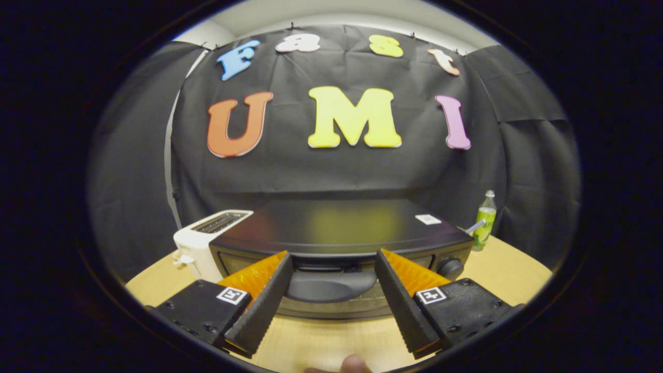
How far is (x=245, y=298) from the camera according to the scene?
6.2cm

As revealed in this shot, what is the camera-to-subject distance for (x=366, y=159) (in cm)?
57.2

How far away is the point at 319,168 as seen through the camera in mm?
567

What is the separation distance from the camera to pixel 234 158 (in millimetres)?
547

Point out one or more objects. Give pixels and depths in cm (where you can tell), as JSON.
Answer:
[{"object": "black toaster oven", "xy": [336, 223], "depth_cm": 22.7}, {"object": "white toaster", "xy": [199, 243], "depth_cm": 19.1}, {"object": "green bottle", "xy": [484, 219]}, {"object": "handle", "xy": [331, 284], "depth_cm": 12.5}, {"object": "wooden bench", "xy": [331, 336]}]

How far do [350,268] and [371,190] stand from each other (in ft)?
1.467

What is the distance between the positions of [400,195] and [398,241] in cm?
45.0

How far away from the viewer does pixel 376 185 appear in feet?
1.874

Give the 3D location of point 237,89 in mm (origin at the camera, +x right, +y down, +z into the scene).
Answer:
(-439, -532, 517)

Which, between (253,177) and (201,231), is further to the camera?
(253,177)

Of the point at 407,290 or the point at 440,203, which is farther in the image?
the point at 440,203

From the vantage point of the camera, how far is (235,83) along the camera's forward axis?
0.509 meters

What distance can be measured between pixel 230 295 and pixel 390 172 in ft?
1.934

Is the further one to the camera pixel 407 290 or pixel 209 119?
pixel 209 119

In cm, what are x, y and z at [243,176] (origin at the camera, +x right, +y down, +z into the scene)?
(-33.9, -7.2, 55.3)

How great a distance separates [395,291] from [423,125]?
70.1cm

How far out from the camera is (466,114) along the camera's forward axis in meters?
0.561

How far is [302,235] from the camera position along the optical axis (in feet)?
0.611
